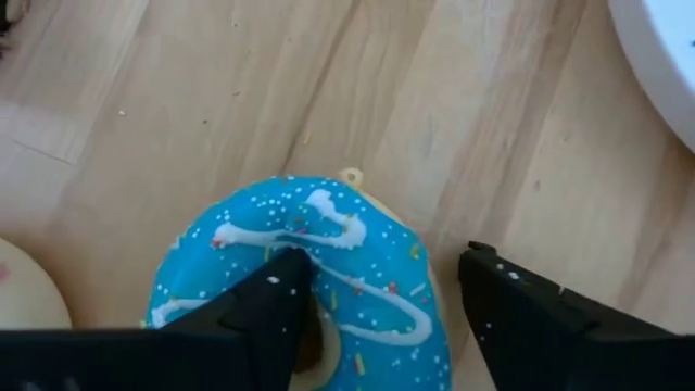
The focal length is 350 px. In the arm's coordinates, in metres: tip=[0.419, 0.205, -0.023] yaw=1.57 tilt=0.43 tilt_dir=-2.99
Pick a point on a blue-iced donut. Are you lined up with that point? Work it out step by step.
Blue-iced donut: at (310, 213)
Where the gripper would land: (383, 256)
Error right in the picture ≈ -0.018 m
Error up in the picture ≈ 0.013 m
Picture right, in the arm's axes = (cos(yaw), sin(yaw)) = (cos(1.57), sin(1.57)) = (0.001, 1.000)
Picture up, in the arm's axes = (-sin(yaw), cos(yaw)) = (-1.000, 0.001)
Move = error right × picture right + error up × picture up = -0.018 × (0.001, 1.000) + 0.013 × (-1.000, 0.001) = (-0.013, -0.018) m
Goal = tip + move = (0.419, 0.205) + (-0.013, -0.018) = (0.406, 0.187) m
Distance to move = √((-0.013)² + (-0.018)²) = 0.022 m
Lined up (within 0.02 m)? 0.022 ≥ 0.02, so no
